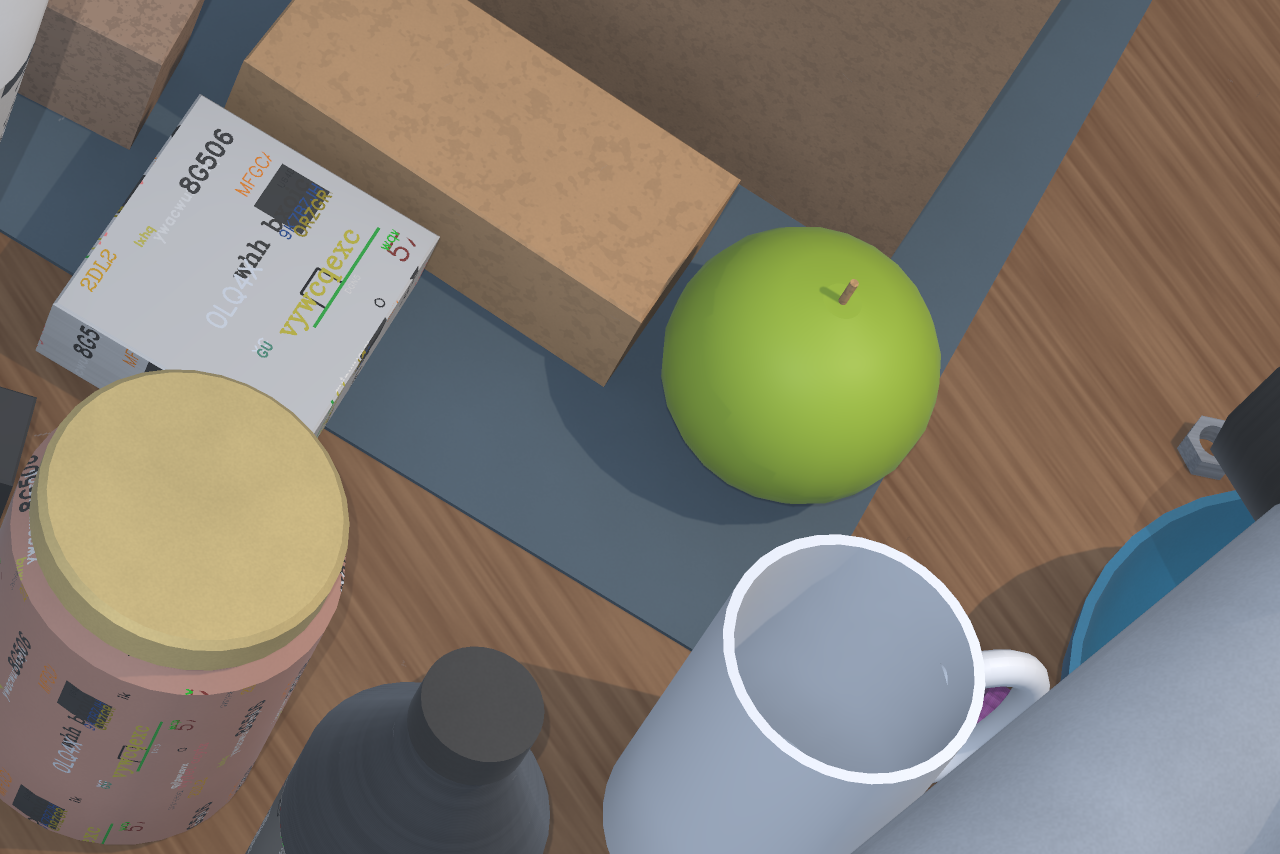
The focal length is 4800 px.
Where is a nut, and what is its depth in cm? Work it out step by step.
Position in the image: (1196, 451)
Endpoints: (1201, 417), (1201, 475)
Size in the image = 475 - 417 = 58 px
True size ≈ 1.8 cm
Depth = focal length * true size / size in the image = 4800 * 1.8 / 58 = 149.0 cm
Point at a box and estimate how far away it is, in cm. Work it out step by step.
Position in the image: (239, 271)
Endpoints: (112, 219), (362, 367)
Size in the image = sqrt((362 - 112)^2 + (367 - 219)^2) = 291 px
True size ≈ 8.1 cm
Depth = focal length * true size / size in the image = 4800 * 8.1 / 291 = 133.6 cm
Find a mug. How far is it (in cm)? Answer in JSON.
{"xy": [830, 690], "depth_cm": 132.2}
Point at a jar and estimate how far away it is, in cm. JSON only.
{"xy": [160, 602], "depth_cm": 118.3}
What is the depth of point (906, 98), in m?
1.38
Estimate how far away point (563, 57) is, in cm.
143.8
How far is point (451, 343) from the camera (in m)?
1.39
